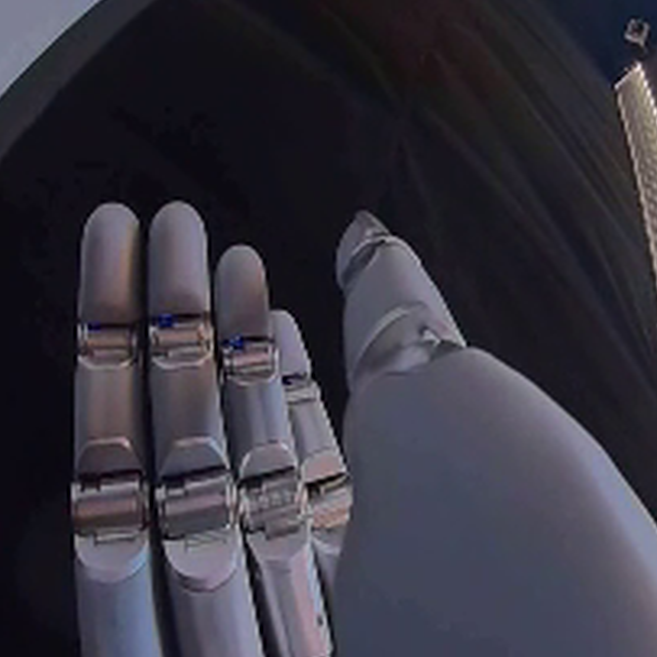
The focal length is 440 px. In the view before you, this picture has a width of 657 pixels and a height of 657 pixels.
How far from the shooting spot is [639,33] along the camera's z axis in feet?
7.193

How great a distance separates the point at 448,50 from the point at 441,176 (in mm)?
471

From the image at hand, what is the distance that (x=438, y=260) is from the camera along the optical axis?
0.833 meters

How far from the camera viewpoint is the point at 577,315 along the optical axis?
3.452 feet

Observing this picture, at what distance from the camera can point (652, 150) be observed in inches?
73.79

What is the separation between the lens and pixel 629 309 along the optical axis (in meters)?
1.262

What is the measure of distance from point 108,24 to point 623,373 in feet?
4.358

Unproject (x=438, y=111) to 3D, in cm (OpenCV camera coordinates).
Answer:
(25.7, -43.6, 102.4)

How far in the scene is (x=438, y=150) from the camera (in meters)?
0.965

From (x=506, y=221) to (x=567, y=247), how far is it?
0.291m

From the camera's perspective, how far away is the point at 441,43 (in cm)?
117.7

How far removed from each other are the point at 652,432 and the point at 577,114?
46.02 inches

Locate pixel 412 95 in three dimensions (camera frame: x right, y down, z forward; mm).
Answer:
(185, -449, 989)

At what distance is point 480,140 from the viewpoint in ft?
3.577

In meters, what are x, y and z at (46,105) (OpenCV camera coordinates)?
(-0.209, -0.134, 0.281)

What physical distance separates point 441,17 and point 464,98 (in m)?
0.317

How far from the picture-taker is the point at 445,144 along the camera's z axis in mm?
989
